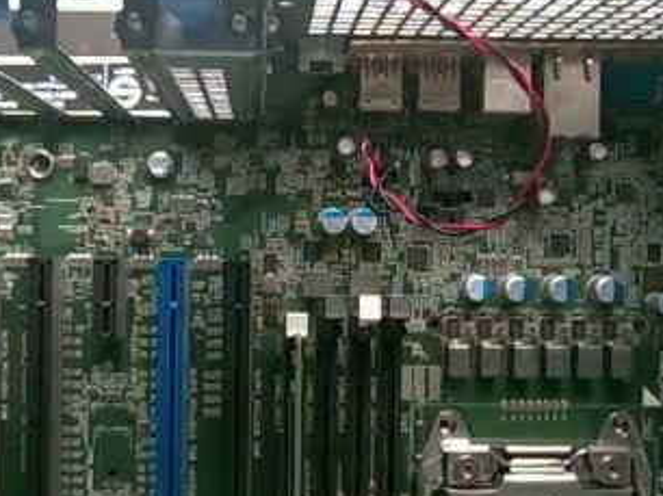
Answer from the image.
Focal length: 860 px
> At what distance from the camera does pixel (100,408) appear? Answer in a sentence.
Pixel (100,408) has a depth from the camera of 27.3 cm.
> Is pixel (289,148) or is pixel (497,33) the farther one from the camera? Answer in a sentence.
Seen from the camera, of pixel (289,148) and pixel (497,33) the further one is pixel (289,148).
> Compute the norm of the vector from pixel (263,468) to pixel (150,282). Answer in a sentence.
The distance from pixel (263,468) to pixel (150,282) is 7.0 cm.
